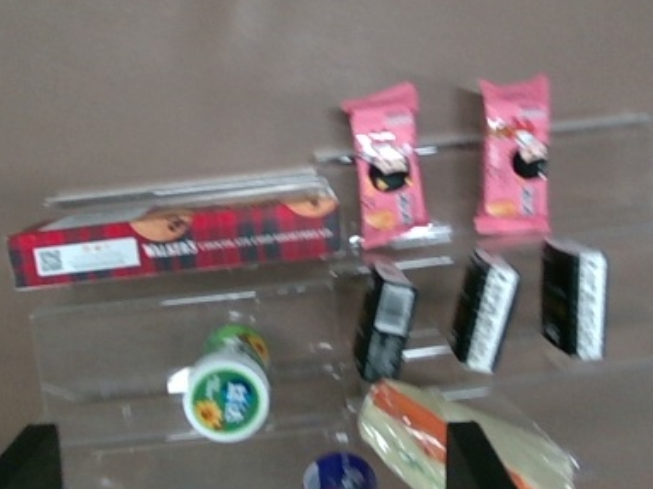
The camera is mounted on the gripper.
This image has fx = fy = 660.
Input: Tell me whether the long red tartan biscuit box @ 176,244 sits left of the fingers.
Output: yep
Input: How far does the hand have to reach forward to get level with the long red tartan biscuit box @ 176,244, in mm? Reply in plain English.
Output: Roughly 312mm ahead of the tips.
